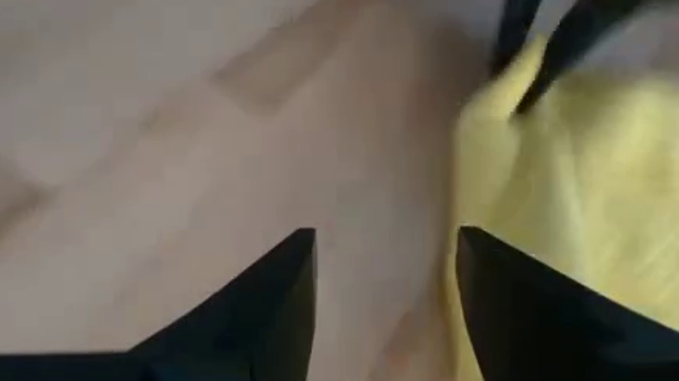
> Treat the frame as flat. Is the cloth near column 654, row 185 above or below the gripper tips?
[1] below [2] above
2
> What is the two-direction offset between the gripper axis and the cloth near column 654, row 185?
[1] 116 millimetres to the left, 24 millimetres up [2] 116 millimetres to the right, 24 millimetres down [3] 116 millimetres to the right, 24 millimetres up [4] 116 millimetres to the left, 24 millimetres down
2
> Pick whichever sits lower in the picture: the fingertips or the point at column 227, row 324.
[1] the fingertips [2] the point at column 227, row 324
2
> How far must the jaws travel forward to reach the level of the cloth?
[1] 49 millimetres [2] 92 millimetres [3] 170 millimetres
2
